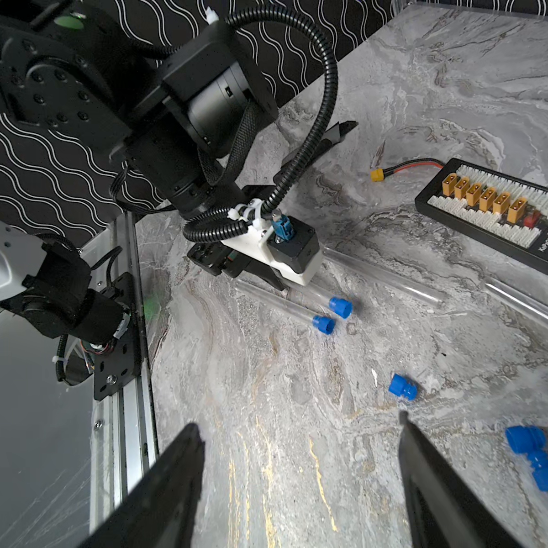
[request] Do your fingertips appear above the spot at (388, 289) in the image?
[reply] no
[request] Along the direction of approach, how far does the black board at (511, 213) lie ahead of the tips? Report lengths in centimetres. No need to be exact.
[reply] 22 cm
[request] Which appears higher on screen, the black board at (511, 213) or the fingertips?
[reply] the black board at (511, 213)
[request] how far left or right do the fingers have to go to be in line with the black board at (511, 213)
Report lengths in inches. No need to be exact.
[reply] right by 7 in
